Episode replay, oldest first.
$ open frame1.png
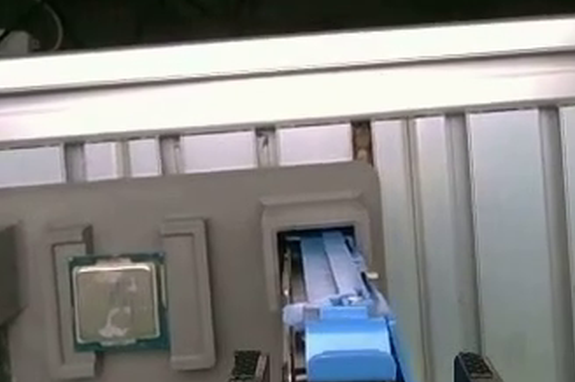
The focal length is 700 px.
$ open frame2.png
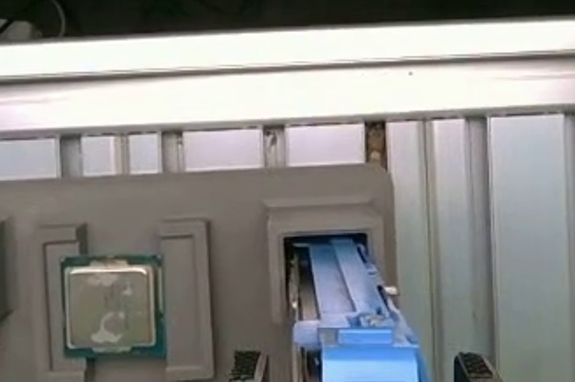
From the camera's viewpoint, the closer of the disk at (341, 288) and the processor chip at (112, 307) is the disk.
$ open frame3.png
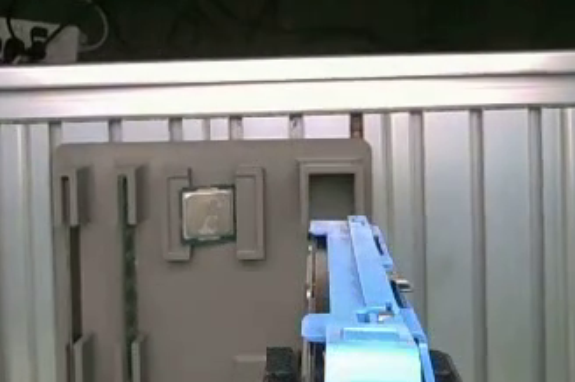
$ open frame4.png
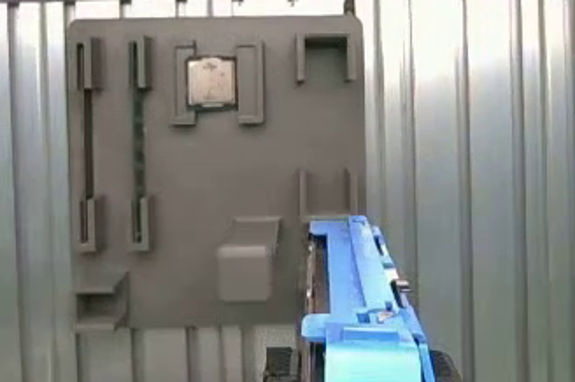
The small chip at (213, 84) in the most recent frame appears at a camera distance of 47.7 cm.
